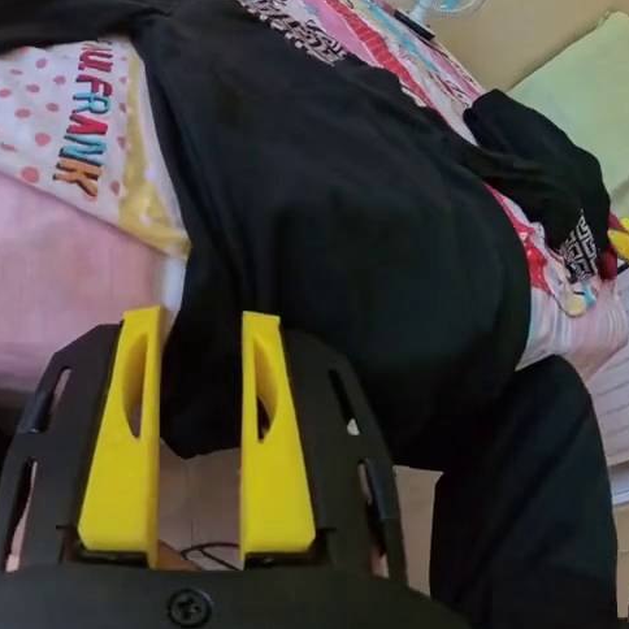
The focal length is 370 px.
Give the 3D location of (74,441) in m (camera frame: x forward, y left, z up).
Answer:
(0.066, 0.052, -0.029)

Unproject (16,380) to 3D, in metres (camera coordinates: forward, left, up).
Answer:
(0.161, 0.170, -0.039)

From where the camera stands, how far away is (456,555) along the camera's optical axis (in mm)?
428

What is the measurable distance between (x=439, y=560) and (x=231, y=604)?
55.0 cm

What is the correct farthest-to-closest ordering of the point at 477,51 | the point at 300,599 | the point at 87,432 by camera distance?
the point at 477,51
the point at 87,432
the point at 300,599

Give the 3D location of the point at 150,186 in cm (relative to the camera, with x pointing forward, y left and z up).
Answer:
(18.9, 9.2, 7.6)

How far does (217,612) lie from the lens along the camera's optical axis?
1.68 inches

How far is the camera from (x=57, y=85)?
18.0 centimetres

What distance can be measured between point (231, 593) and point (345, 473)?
3.8 cm

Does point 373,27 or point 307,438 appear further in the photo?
point 373,27

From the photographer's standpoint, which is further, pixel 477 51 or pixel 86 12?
pixel 477 51

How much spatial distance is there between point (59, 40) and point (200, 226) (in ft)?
0.740

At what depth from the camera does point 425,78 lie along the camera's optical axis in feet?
2.797

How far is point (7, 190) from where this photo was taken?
0.138m

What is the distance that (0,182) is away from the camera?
0.136 m

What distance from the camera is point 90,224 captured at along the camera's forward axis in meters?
0.165

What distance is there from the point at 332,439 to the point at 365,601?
39 mm

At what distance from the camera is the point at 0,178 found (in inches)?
5.35

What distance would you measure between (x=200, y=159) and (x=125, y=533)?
20.5 cm

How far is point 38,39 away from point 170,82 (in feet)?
0.413

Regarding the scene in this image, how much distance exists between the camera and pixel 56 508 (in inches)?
2.07

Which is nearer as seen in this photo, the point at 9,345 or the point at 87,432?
the point at 87,432

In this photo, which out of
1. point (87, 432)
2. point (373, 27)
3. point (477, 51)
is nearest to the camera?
point (87, 432)
